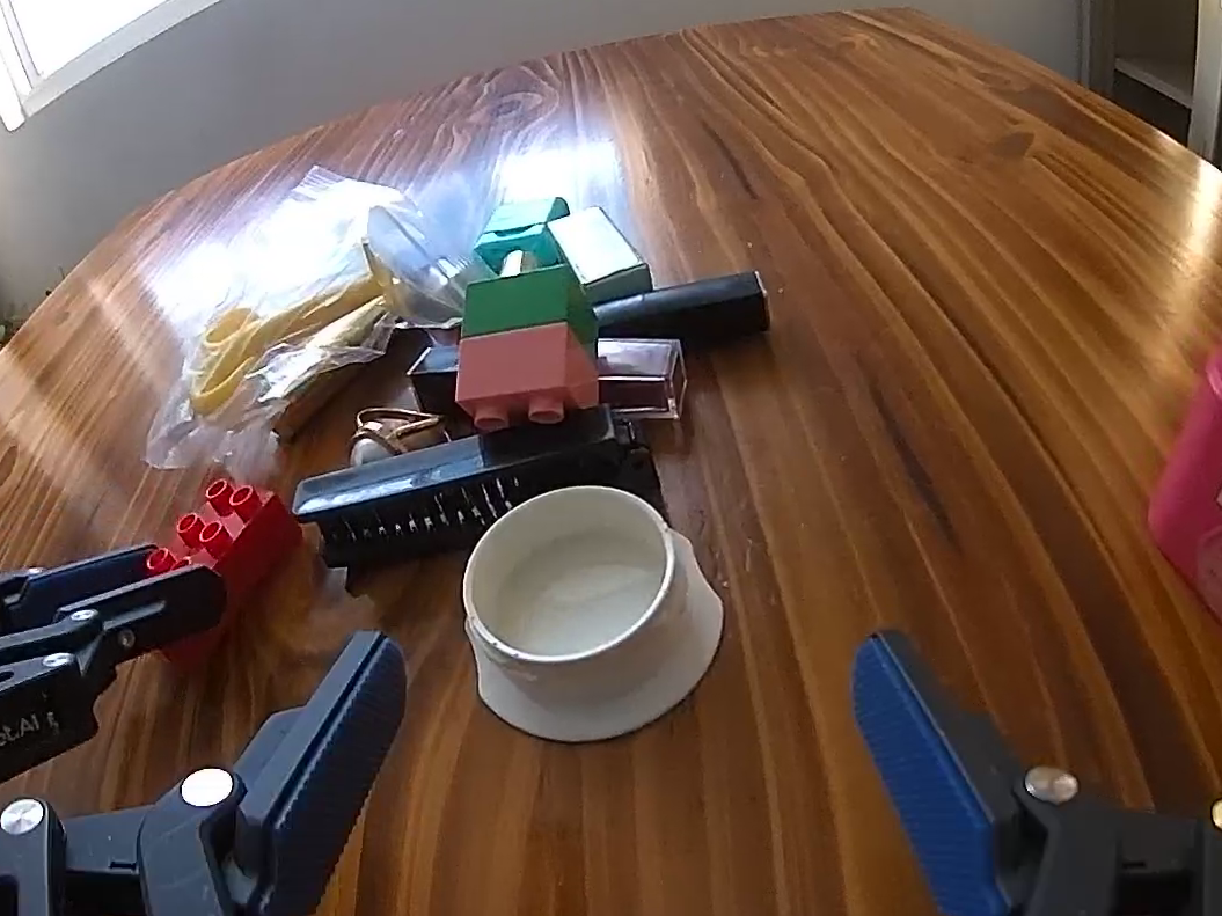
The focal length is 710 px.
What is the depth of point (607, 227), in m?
0.275
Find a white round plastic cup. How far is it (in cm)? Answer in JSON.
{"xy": [592, 605], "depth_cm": 16.4}
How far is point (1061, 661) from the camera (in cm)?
13.7
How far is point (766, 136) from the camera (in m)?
0.384
